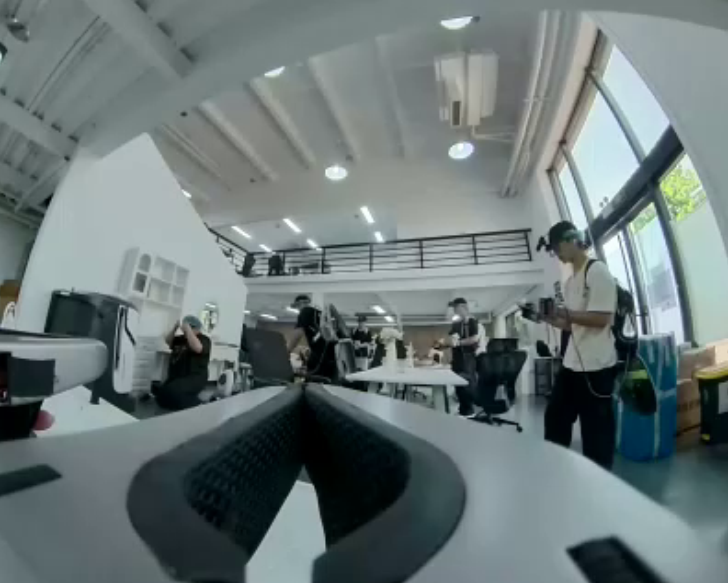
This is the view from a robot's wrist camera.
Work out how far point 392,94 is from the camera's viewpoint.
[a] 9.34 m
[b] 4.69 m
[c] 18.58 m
[b] 4.69 m

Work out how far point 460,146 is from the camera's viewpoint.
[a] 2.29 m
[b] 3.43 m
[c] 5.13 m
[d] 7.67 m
[c] 5.13 m

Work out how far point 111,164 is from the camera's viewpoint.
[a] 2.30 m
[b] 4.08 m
[a] 2.30 m

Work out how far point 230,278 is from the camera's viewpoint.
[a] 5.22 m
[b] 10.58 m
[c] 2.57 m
[a] 5.22 m

